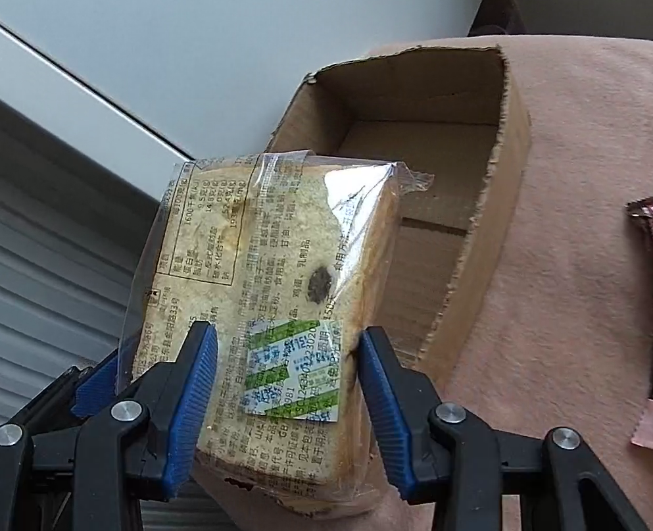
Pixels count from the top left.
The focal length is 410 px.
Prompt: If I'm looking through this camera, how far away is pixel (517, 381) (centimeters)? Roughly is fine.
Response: roughly 18 cm

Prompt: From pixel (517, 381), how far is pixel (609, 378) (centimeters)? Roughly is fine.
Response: roughly 5 cm

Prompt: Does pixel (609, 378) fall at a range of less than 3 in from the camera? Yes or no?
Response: no

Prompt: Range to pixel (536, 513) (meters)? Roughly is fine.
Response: roughly 0.06 m

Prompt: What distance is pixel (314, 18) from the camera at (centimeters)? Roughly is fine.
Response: roughly 31 cm

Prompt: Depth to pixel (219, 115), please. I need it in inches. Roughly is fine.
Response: roughly 11 in

